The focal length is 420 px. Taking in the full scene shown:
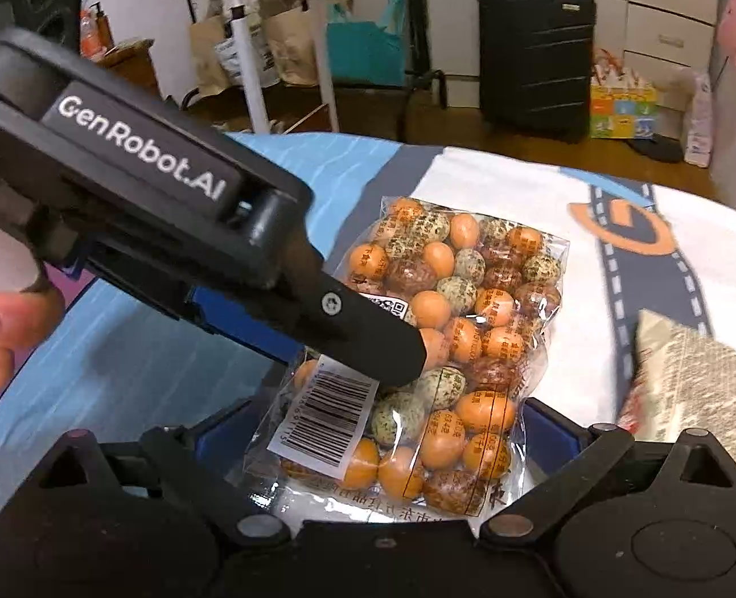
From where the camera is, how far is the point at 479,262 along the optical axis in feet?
0.522

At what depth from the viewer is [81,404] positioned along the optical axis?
195mm

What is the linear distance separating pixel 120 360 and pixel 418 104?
1.527 meters

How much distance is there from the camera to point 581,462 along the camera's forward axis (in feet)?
0.243

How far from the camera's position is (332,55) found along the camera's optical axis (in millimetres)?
1140

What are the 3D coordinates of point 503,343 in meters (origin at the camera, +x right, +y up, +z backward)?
(0.047, -0.015, -0.141)

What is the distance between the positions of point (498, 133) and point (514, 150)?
0.124m

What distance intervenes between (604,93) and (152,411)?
1.498 m

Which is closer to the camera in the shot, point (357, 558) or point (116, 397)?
point (357, 558)

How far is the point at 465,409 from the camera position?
12.8cm

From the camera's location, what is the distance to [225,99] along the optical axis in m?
1.544

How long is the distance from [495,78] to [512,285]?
127.1 cm

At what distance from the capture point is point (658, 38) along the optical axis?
0.995 metres

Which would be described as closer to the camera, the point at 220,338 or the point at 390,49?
the point at 220,338

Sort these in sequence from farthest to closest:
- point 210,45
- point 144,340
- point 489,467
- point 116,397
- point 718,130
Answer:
point 210,45 > point 718,130 > point 144,340 > point 116,397 > point 489,467

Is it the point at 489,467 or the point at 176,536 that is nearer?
the point at 176,536

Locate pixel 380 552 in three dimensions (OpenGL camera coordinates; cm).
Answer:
(0.1, -3.5, -5.2)

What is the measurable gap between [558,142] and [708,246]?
1191 millimetres

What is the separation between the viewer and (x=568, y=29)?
0.955 metres

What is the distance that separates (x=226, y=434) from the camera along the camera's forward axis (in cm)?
10.2

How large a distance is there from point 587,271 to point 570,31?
3.817 feet

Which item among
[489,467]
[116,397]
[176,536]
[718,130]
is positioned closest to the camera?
[176,536]

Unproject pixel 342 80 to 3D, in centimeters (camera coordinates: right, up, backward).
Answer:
(-8.3, 68.5, -120.5)
